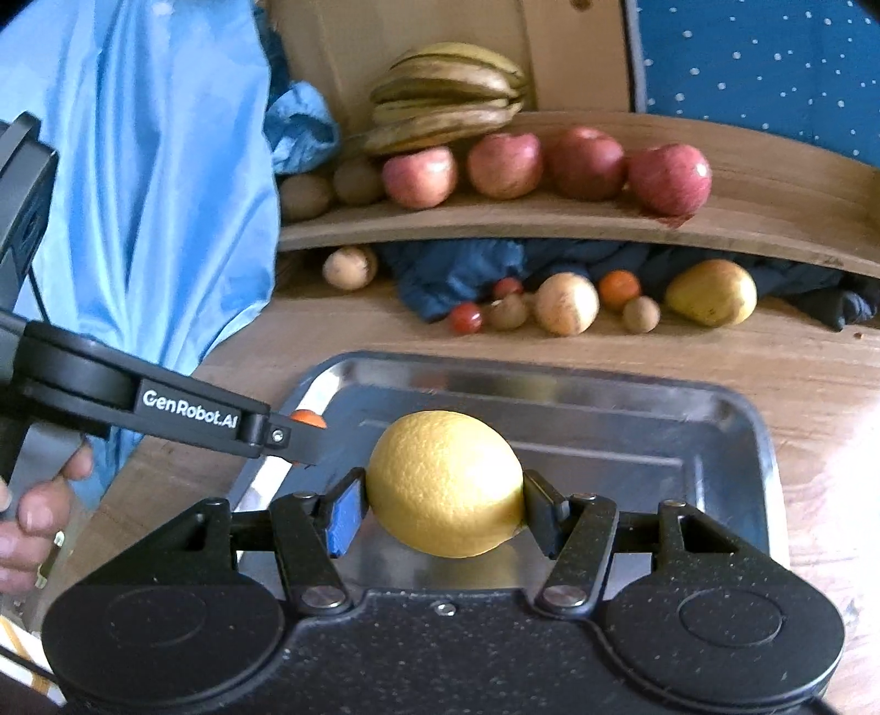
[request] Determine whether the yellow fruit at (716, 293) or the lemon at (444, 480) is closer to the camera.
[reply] The lemon
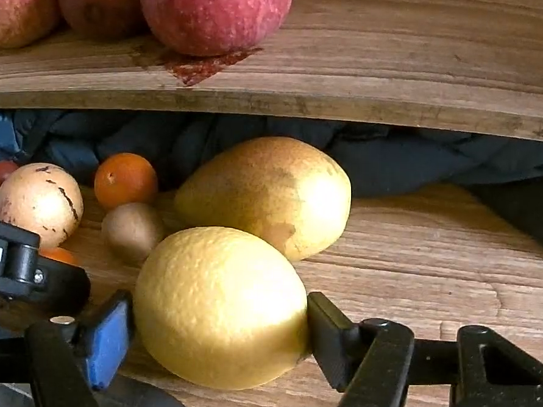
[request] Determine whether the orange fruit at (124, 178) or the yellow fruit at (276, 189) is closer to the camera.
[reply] The yellow fruit
